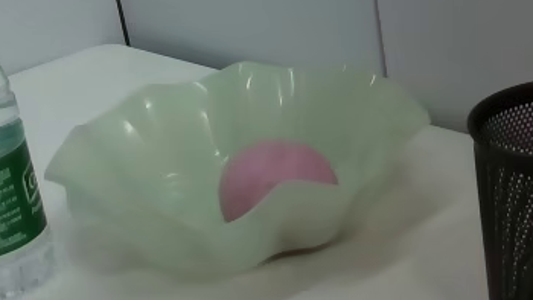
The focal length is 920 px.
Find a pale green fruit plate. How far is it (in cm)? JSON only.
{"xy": [139, 171], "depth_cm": 58.4}
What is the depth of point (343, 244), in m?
0.495
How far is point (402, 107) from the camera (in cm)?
52.7
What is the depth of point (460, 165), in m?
0.557
